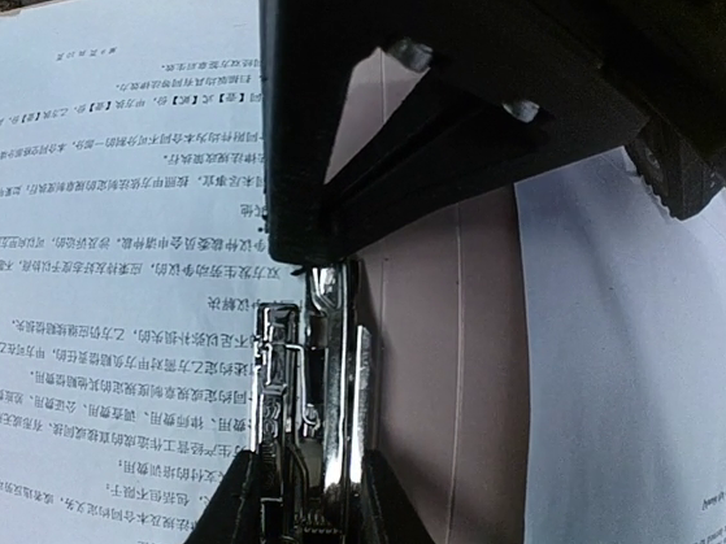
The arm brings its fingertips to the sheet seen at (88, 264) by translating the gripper six centimetres to the left, three centimetres up and four centimetres forward.
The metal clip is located two centimetres from the end effector's fingertips.
